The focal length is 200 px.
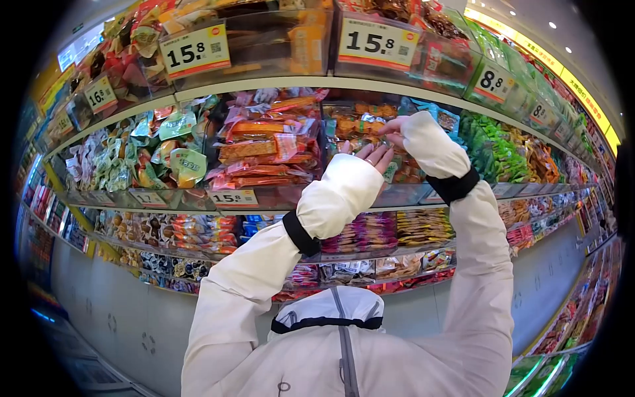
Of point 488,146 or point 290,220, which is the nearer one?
point 290,220

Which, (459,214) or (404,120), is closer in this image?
(459,214)

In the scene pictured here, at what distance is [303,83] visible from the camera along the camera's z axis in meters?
0.389

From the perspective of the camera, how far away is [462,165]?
0.233 m

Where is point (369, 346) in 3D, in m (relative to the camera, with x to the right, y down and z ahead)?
(0.068, 0.219, 0.220)

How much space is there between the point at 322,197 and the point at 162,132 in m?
0.332

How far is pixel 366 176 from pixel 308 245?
124 millimetres

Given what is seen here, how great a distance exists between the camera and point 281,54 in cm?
19.3

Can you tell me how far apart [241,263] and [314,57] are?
284 mm

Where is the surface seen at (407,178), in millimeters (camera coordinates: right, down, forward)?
(163, -23, 362)

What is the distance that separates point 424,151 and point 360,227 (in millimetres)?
311

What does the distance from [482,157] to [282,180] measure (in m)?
0.521

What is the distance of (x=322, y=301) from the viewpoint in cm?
48.9

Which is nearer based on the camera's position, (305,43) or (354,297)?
(305,43)

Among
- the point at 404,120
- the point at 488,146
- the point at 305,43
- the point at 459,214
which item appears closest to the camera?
the point at 305,43

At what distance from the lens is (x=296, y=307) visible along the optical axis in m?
0.460

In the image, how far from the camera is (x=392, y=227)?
53.7 cm

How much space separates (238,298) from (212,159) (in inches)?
9.84

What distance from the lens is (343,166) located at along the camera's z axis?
29.3 centimetres

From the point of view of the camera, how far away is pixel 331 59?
20.4 cm

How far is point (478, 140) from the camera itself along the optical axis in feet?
1.426

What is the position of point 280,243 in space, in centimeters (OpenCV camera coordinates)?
(-5.4, 6.9, 25.9)

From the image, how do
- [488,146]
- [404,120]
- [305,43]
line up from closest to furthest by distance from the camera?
[305,43]
[404,120]
[488,146]
